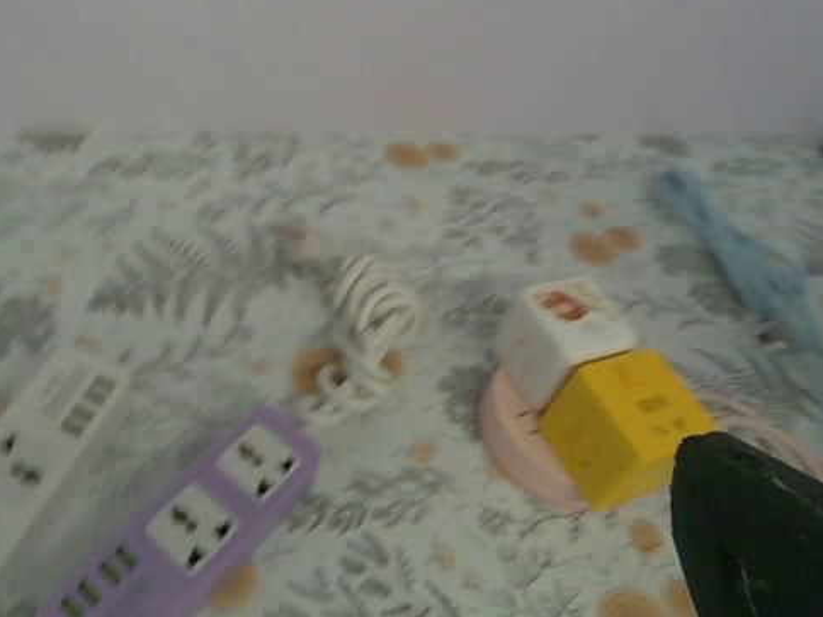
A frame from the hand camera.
**Question:** Which half of the frame is the worse place to drop a tool that must not touch the purple plastic power strip at pixel (148, 578), left or right?
**Answer:** left

**Question:** A vertical line starts at the photo's centre and slides sideways. To reach a side edge without ever crossing the purple plastic power strip at pixel (148, 578), which way should it slide, left or right?
**Answer:** right

**Question:** Placing a thin print of this photo face up on a lightbox and looking down, which side would the white power strip at pixel (58, 424) appear on: right or left?
**Answer:** left

